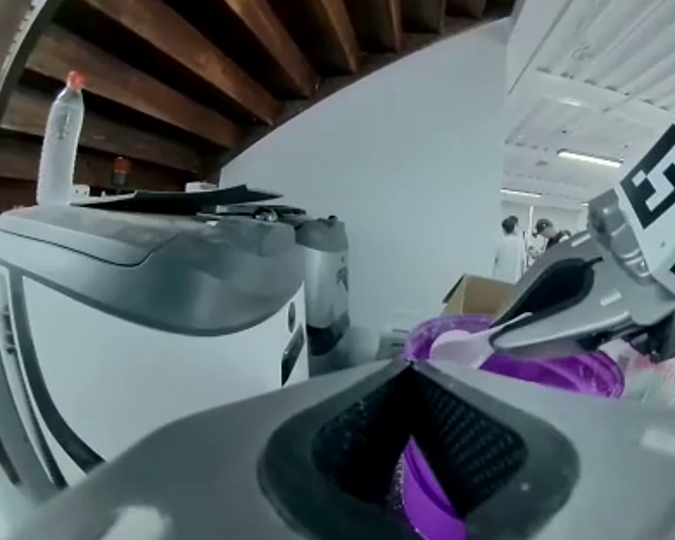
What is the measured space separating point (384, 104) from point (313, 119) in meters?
0.40

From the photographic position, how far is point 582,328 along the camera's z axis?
0.357 ft

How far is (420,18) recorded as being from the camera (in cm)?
92.9

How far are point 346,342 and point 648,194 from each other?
4.507 feet

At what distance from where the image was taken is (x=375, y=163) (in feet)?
4.29

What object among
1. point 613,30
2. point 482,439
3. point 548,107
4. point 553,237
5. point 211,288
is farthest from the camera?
point 553,237

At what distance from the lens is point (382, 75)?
3.871ft

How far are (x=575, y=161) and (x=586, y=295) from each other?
405.3cm

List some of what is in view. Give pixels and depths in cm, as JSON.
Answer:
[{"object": "scoop", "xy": [458, 345], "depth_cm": 19.2}]

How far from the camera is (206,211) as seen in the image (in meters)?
0.42

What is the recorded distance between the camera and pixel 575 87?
1.26m

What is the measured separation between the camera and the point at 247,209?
1.465ft

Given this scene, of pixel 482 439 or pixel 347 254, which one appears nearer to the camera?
pixel 482 439

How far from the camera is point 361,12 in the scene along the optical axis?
85.4cm

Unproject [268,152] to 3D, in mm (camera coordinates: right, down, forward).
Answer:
(-420, -658, 1434)

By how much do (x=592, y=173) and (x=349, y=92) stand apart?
3.92m

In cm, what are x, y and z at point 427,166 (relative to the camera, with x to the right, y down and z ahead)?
(46.2, -55.1, 125.3)

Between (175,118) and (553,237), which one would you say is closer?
(175,118)
